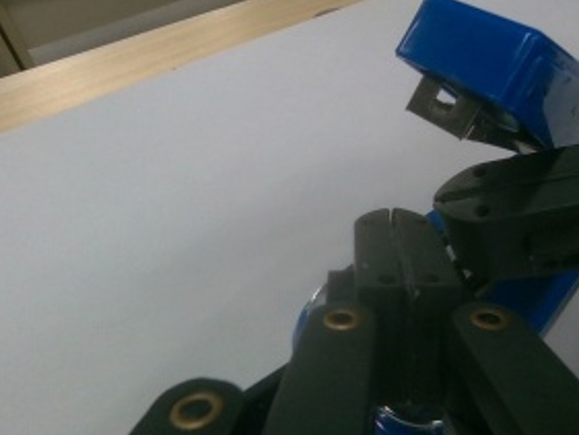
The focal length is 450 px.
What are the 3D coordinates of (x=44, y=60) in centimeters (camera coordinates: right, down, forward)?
(-63.3, -40.9, 125.4)

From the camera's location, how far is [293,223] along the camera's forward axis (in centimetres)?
17.6

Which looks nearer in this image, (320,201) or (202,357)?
(202,357)

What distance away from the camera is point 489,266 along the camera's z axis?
0.092 meters

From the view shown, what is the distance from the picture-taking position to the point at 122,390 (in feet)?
0.447

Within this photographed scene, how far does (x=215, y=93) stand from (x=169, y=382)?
0.155 m

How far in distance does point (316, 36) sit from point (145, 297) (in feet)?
0.651

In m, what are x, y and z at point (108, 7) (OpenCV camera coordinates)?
(-0.488, -0.574, 1.289)

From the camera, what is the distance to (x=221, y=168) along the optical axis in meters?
0.200

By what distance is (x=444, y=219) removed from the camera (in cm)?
9.5

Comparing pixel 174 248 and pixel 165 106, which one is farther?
pixel 165 106

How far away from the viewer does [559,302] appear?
0.435 ft

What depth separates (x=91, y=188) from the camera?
0.646 ft

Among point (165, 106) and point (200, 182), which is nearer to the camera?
point (200, 182)

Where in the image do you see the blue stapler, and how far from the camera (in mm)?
(516, 71), 80 mm

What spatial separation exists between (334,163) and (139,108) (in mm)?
107

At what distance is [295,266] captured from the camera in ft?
0.529

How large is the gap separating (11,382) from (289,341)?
0.082m
